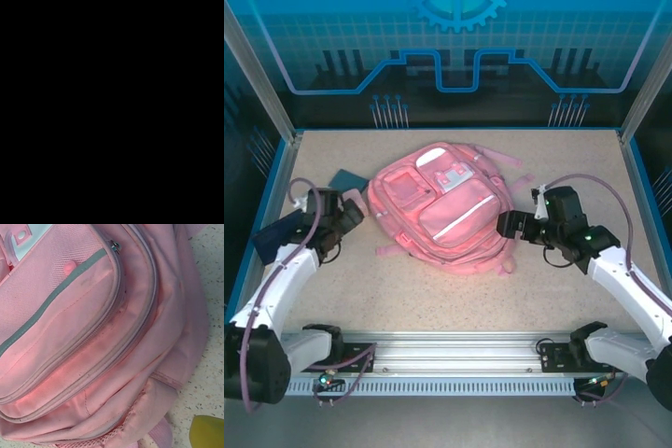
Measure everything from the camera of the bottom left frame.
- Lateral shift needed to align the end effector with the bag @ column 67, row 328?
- left: 0.7 in
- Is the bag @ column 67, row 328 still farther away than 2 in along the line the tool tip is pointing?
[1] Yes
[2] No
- [1] Yes
